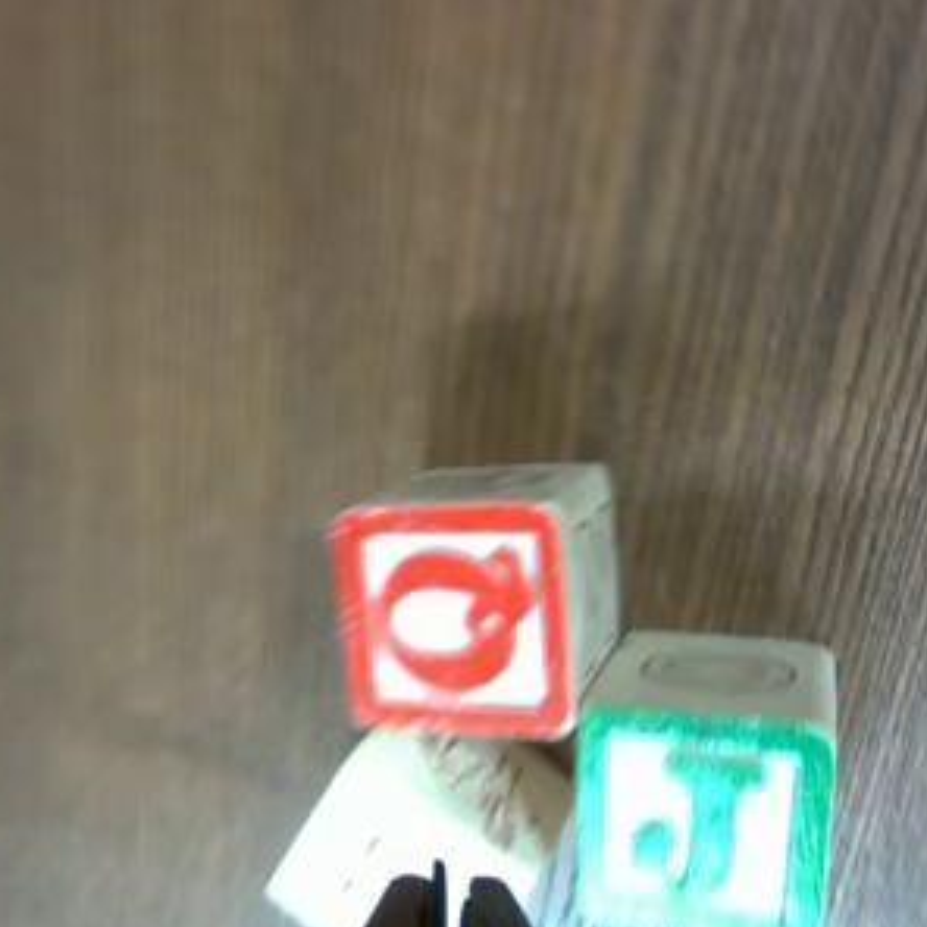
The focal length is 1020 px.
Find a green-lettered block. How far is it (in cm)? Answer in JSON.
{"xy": [706, 715], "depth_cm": 12.4}
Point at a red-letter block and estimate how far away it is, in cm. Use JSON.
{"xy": [477, 584], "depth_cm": 12.5}
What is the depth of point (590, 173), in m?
0.14
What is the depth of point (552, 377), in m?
0.15
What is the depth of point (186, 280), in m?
0.16
